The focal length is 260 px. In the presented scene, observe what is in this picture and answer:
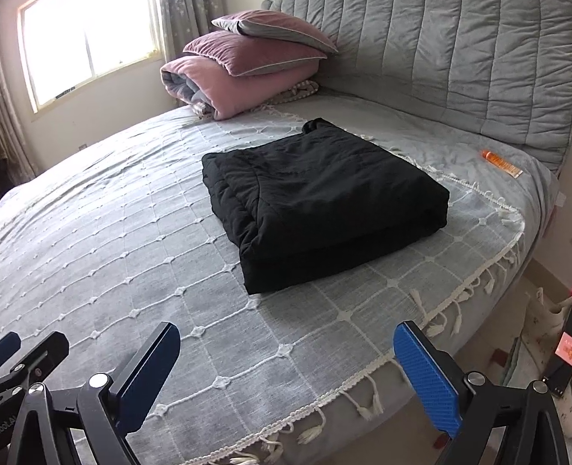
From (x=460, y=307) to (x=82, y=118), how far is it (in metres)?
2.819

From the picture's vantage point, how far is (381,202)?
292 mm

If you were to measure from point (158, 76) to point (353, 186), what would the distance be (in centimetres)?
252.3

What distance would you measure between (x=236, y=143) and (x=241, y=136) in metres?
0.064

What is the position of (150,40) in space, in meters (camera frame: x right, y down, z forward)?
(-1.271, -1.841, 1.759)

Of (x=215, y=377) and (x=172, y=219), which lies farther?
(x=172, y=219)

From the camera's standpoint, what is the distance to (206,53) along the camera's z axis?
2.921 feet

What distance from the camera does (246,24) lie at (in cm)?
74.1

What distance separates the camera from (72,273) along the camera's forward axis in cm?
34.6

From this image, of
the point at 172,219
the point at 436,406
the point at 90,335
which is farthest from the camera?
the point at 172,219

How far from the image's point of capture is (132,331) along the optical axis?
0.259 meters

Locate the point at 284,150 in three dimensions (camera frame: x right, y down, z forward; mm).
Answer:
(-2, -142, 447)

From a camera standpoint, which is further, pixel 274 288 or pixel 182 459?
pixel 274 288

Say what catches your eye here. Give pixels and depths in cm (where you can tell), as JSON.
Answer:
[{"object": "grey padded headboard", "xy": [458, 55], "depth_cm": 53.1}, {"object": "small orange tube", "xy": [501, 164], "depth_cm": 50.3}, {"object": "black padded garment", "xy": [321, 201], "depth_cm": 28.6}, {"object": "grey bedspread", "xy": [107, 256], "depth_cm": 37.0}, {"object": "phone", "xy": [569, 348]}, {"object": "rolled quilt", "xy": [229, 93], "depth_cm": 88.7}]

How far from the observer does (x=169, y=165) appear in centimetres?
64.6

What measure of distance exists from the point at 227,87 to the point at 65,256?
795mm

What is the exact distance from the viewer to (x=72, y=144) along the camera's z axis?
1785mm

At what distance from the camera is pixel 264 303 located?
29.1cm
